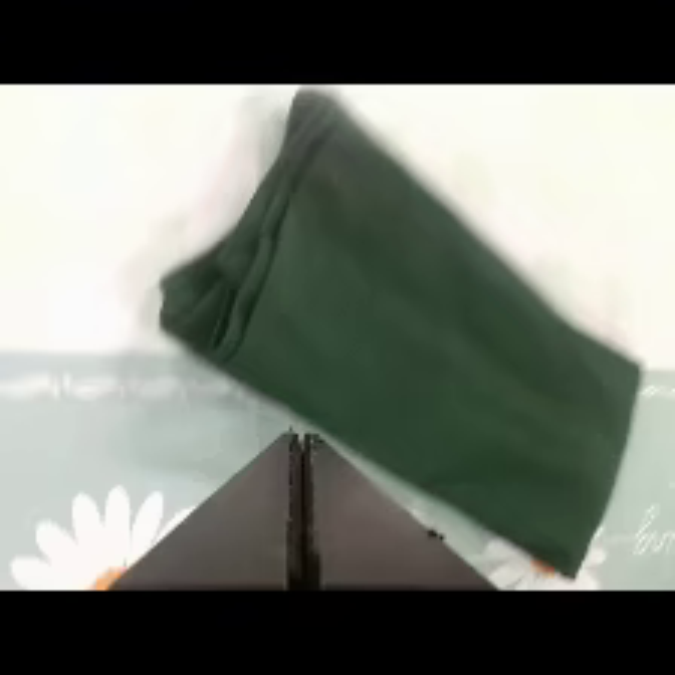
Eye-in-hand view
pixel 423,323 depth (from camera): 47 centimeters
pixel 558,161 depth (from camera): 55 centimeters
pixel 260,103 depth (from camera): 43 centimeters
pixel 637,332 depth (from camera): 58 centimeters
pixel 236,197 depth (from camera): 42 centimeters
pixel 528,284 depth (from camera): 52 centimeters
